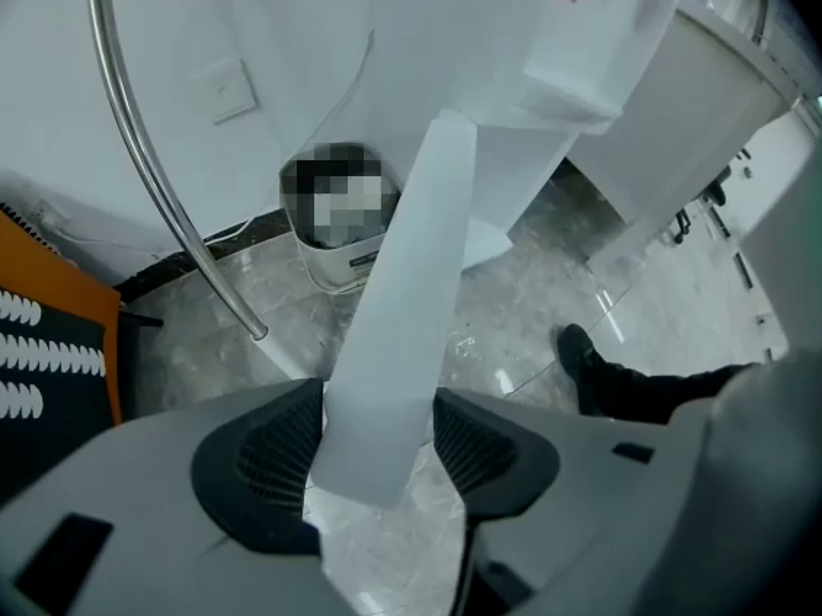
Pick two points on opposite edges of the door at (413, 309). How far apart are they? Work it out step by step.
True span ≈ 4.4 cm
Endpoints: (361, 298), (450, 318)
Apparent span = √((450 − 361)² + (318 − 298)²) = 91 px
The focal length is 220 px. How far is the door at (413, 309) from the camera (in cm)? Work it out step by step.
Depth = focal length × true span / apparent span = 220 × 4.4 / 91 = 10.6 cm
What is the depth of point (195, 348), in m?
0.456
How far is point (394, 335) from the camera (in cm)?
10.0
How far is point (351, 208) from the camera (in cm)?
38.3
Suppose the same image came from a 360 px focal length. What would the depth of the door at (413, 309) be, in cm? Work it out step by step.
Depth = focal length × true span / apparent span = 360 × 4.4 / 91 = 17.4 cm
